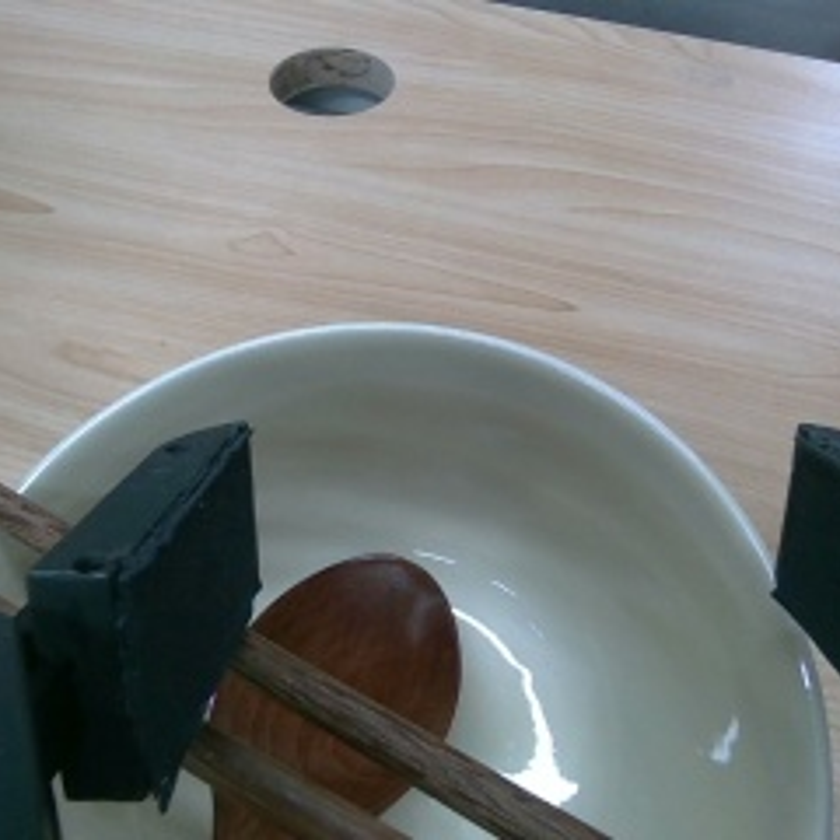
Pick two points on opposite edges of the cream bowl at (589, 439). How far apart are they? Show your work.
True size: about 10.9 cm
Edges: (189, 365), (823, 736)
Apparent size = sqrt((823 - 189)^2 + (736 - 365)^2) = 735 px
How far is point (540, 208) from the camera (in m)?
0.263
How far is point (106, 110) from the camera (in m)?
0.286
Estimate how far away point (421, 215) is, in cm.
25.8
